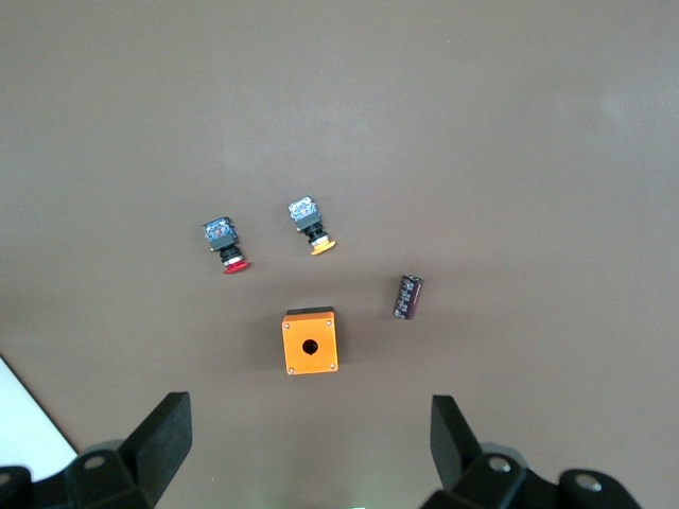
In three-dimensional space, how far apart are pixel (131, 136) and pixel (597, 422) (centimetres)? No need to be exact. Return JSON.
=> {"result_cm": 85}
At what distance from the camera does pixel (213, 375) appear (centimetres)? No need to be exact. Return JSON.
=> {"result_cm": 64}
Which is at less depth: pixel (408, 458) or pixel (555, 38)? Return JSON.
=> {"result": "pixel (555, 38)"}
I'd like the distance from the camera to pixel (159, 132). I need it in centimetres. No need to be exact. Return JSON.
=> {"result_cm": 58}
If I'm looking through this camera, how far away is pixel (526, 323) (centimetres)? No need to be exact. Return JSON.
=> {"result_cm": 64}
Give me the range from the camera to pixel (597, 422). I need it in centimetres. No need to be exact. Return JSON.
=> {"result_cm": 66}
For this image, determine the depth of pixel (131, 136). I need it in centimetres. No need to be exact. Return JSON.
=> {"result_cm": 58}
